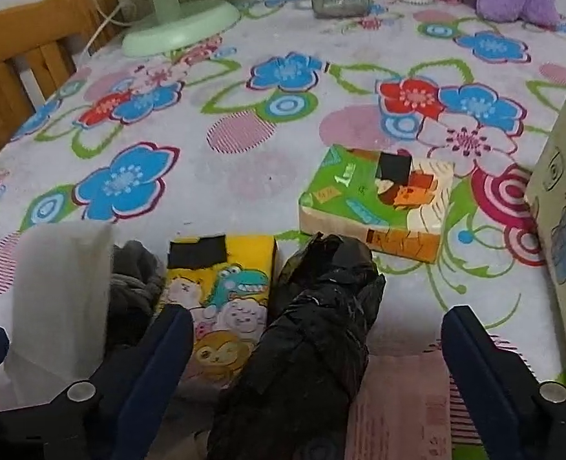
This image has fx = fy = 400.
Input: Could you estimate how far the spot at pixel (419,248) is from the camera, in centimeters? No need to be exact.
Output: 18 cm
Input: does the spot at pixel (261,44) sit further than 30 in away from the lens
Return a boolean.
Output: False
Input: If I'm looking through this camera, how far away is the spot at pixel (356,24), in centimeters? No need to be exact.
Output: 42 cm
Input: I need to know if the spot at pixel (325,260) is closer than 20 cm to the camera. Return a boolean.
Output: True
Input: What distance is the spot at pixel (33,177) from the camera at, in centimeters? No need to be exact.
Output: 31 cm
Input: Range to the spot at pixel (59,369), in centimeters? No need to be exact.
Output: 12 cm
